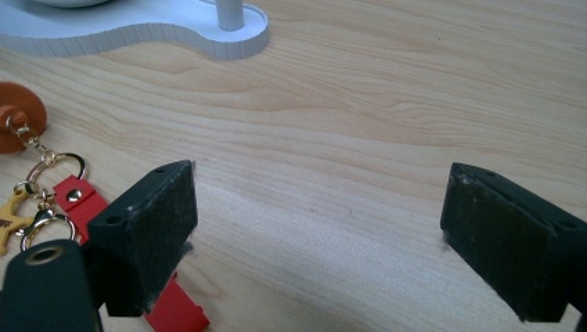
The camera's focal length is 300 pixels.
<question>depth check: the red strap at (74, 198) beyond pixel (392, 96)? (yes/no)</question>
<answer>no</answer>
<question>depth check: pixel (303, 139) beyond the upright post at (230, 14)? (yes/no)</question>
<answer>no</answer>
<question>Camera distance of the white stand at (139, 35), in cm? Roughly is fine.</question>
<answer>approximately 23 centimeters</answer>
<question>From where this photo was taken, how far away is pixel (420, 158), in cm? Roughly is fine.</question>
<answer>approximately 18 centimeters</answer>
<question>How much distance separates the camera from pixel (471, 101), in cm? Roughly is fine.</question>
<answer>approximately 21 centimeters</answer>
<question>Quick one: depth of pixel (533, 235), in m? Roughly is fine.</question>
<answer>approximately 0.06 meters</answer>
